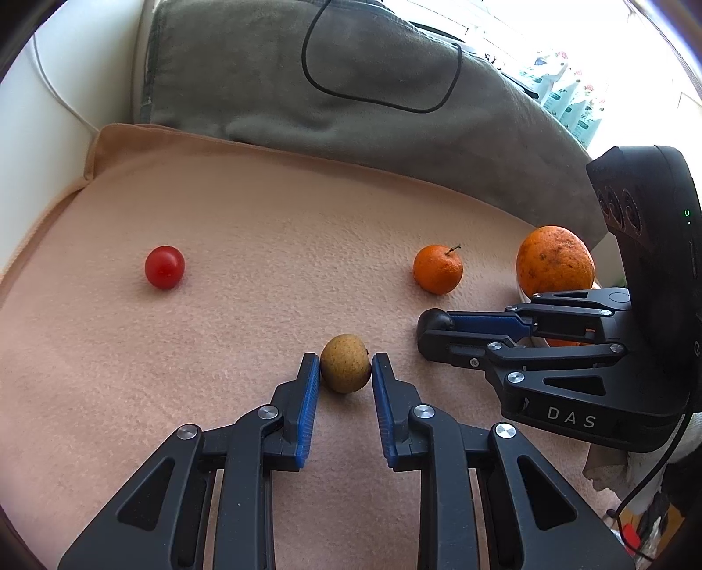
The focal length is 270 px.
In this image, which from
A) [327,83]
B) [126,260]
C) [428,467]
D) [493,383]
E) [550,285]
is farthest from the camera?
[327,83]

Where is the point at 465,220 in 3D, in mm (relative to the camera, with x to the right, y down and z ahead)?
(143, -86, 293)

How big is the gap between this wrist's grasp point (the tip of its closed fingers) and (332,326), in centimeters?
2.5

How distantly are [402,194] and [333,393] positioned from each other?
0.23 meters

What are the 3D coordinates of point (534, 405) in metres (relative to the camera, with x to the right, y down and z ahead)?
(0.067, 0.040, 0.073)

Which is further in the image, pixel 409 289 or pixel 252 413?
pixel 409 289

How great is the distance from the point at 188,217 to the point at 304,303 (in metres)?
0.11

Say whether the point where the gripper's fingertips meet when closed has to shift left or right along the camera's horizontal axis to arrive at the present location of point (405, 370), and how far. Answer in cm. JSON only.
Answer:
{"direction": "right", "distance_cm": 3.3}

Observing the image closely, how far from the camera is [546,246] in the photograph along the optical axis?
158 mm

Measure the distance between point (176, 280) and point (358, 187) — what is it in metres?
0.20

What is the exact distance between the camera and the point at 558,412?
0.06 m

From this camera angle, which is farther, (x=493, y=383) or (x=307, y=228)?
(x=307, y=228)

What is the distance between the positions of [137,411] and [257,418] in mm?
66

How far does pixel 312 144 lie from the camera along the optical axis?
0.25 m

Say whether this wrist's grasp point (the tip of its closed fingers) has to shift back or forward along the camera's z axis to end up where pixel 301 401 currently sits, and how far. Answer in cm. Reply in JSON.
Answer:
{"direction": "back", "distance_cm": 4.5}

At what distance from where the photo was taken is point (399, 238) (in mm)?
225

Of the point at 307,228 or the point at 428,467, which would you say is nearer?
the point at 428,467

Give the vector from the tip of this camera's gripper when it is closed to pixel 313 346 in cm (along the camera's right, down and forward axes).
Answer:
(-1.6, -0.6, 0.7)

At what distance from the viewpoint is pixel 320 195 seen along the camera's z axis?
231 mm

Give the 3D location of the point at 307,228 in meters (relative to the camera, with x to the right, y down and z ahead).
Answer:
(-0.029, -0.048, 0.198)

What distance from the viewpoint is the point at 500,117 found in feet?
0.73

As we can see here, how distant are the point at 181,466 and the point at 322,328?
0.10 m

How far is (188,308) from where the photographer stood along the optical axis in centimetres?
12.7

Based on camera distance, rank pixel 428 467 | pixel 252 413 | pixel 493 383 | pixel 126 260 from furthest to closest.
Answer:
pixel 126 260 > pixel 493 383 > pixel 252 413 > pixel 428 467

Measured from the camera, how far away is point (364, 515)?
0.09 metres

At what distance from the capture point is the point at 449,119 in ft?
0.75

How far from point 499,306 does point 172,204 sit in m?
0.29
